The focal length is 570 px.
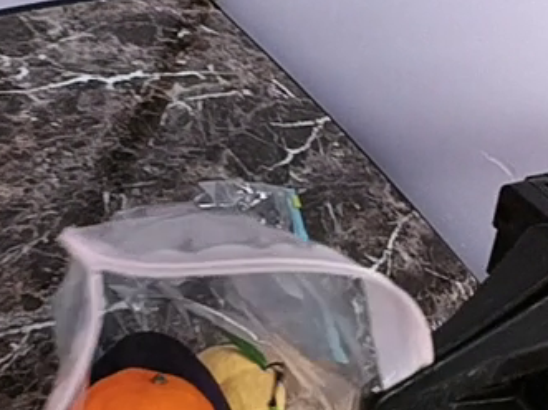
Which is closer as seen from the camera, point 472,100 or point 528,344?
point 528,344

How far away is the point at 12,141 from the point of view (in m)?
0.485

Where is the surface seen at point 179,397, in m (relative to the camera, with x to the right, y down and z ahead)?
(-0.043, 0.088, 0.247)

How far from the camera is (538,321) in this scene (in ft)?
0.461

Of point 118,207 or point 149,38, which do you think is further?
point 149,38

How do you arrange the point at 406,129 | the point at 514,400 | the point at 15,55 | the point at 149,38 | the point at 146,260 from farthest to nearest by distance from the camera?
the point at 406,129, the point at 149,38, the point at 15,55, the point at 514,400, the point at 146,260

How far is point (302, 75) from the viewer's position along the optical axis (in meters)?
0.879

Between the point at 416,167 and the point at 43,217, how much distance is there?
0.545 meters

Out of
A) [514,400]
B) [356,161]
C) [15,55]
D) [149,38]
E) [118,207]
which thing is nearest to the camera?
[514,400]

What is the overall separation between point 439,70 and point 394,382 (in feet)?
2.229

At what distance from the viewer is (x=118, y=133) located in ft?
1.835

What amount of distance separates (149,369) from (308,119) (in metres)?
0.536

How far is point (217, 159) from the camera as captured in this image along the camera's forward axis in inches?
24.05

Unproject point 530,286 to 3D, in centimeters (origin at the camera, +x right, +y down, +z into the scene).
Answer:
(7.3, 2.2, 15.0)

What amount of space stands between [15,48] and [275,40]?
43.9cm

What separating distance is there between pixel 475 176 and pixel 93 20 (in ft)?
1.794

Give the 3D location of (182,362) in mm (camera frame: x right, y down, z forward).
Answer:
(-46, 78, 274)

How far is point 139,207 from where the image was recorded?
514mm

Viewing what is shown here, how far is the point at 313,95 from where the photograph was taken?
877 mm

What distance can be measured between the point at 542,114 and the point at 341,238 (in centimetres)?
32.1

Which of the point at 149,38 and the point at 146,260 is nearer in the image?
the point at 146,260

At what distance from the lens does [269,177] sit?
635 mm

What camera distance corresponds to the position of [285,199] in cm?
60.7
